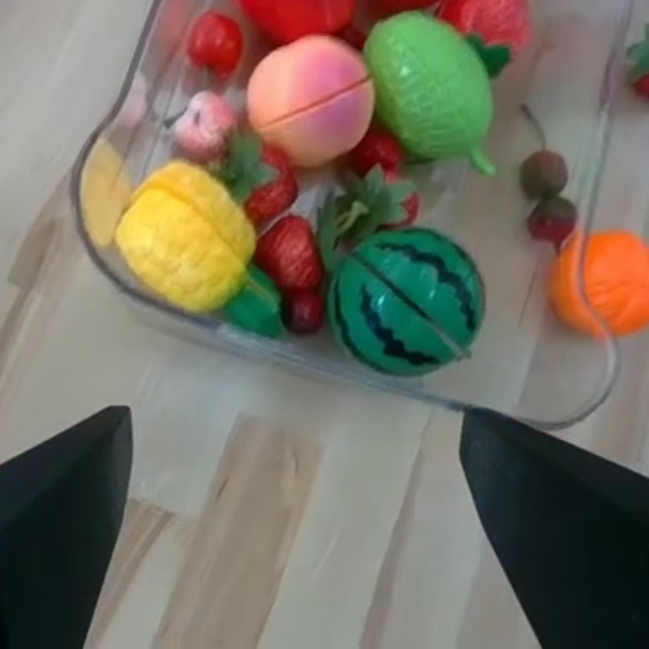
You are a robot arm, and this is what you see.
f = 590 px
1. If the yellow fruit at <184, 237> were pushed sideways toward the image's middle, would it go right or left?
right
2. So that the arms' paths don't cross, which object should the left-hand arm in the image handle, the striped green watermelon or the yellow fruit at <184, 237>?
the yellow fruit
